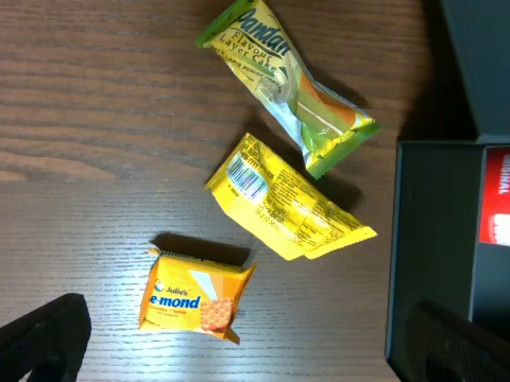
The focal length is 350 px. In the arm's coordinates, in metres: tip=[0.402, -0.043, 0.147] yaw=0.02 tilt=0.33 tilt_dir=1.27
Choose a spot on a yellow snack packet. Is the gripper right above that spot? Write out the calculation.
Yellow snack packet: pixel (267, 197)
Where the gripper would land: (221, 213)
Error right in the image ≈ 0.028 m
Error up in the image ≈ 0.011 m
Image right, in the arm's axes = (cos(yaw), sin(yaw)) = (cos(0.02), sin(0.02)) = (1.000, 0.020)
Image up, in the arm's axes = (-sin(yaw), cos(yaw)) = (-0.020, 1.000)
Move = error right · image right + error up · image up = 0.028 · (1.000, 0.020) + 0.011 · (-0.020, 1.000) = (0.028, 0.012) m
New position = tip + move = (0.402, -0.043) + (0.028, 0.012) = (0.430, -0.031) m
Distance to move = √(0.028² + 0.012²) = 0.030 m
Lined up (within 0.02 m)? 0.030 ≥ 0.02, so no
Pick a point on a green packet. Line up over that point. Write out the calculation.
Green packet: pixel (325, 123)
Where the gripper would land: (221, 213)
Error right in the image ≈ 0.063 m
Error up in the image ≈ 0.058 m
Image right, in the arm's axes = (cos(yaw), sin(yaw)) = (cos(0.02), sin(0.02)) = (1.000, 0.020)
Image up, in the arm's axes = (-sin(yaw), cos(yaw)) = (-0.020, 1.000)
Move = error right · image right + error up · image up = 0.063 · (1.000, 0.020) + 0.058 · (-0.020, 1.000) = (0.062, 0.059) m
New position = tip + move = (0.402, -0.043) + (0.062, 0.059) = (0.464, 0.016) m
Distance to move = √(0.062² + 0.059²) = 0.086 m
Lined up to begin with (within 0.02 m)? 0.086 ≥ 0.02, so no
